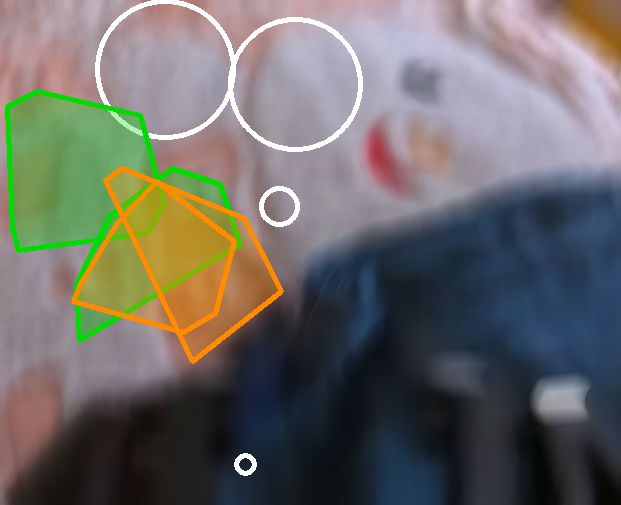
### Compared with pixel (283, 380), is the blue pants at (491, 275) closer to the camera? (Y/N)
N

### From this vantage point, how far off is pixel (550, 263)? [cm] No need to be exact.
13 centimetres

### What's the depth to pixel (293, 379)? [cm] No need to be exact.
10 centimetres

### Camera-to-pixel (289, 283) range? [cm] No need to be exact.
13 centimetres

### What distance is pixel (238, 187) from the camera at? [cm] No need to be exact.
15 centimetres

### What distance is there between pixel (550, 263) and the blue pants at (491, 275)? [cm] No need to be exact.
4 centimetres

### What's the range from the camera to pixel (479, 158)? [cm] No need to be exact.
17 centimetres

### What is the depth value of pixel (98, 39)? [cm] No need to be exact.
19 centimetres

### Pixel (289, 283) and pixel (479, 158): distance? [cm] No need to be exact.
12 centimetres

